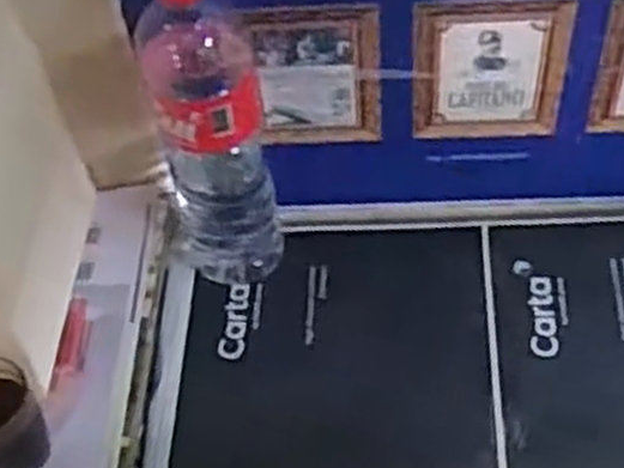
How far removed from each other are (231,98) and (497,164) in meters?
0.276

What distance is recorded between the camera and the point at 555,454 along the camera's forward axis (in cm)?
78.7

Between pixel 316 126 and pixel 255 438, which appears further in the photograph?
pixel 316 126

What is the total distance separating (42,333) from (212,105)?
0.256 metres

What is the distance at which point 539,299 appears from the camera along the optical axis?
877 mm

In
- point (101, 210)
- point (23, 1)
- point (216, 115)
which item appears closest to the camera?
point (216, 115)

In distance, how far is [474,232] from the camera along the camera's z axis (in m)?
0.934

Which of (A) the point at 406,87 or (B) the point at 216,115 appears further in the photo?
(A) the point at 406,87

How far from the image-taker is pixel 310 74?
83.8 centimetres

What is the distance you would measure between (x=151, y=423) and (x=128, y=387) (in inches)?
1.48

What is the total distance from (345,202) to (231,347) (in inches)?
7.04

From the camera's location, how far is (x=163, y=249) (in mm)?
922

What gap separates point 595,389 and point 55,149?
53.5 centimetres

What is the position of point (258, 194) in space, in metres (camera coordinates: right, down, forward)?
(-0.049, -0.035, 0.874)

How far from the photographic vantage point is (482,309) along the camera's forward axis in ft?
2.854

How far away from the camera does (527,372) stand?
0.833 meters

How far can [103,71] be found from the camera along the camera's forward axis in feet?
2.994

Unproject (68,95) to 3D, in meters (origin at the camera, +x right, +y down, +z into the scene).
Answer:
(-0.226, -0.128, 0.905)

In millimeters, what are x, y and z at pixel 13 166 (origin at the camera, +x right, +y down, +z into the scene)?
(-243, -54, 786)

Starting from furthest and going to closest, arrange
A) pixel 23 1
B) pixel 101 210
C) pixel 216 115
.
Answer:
pixel 101 210 → pixel 23 1 → pixel 216 115

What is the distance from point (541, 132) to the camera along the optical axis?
0.871 metres

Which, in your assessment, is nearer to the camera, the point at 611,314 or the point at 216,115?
the point at 216,115

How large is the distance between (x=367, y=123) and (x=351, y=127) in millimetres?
15
